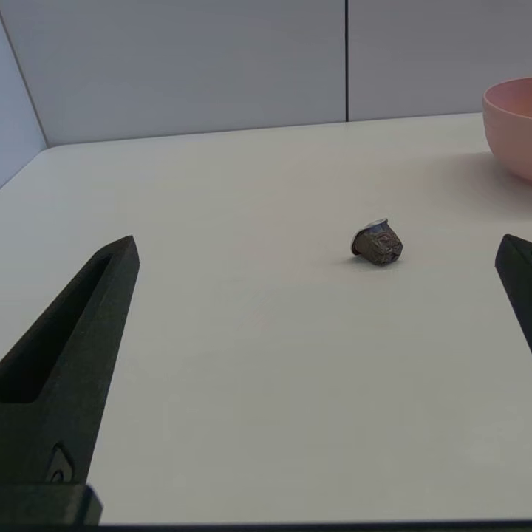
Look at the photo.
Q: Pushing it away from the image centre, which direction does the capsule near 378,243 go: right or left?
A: Right
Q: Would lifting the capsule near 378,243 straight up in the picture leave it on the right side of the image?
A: Yes
